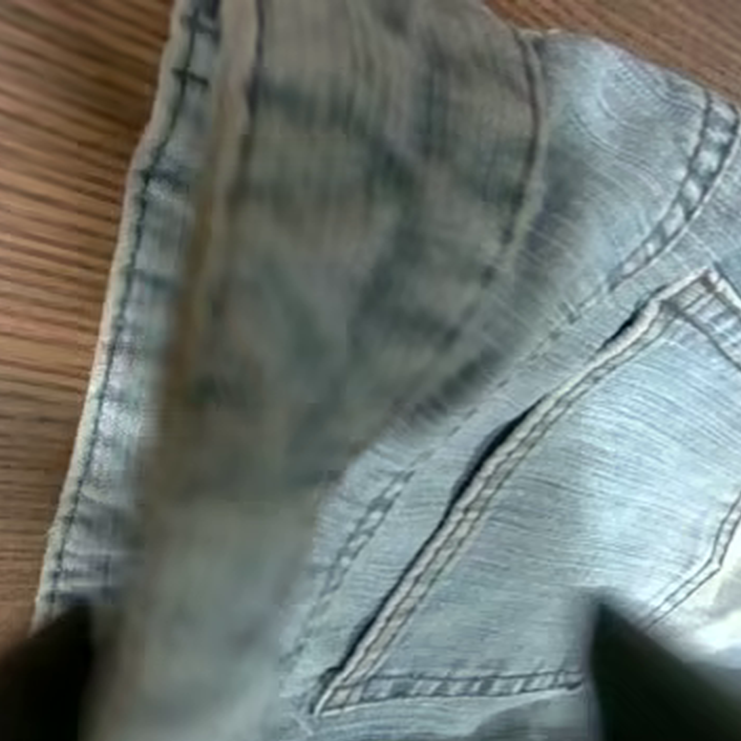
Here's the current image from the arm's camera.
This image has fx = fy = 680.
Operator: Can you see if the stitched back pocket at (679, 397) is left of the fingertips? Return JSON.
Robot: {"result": false}
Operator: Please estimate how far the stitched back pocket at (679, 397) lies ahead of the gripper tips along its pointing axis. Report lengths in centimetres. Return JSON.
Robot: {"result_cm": 9.0}
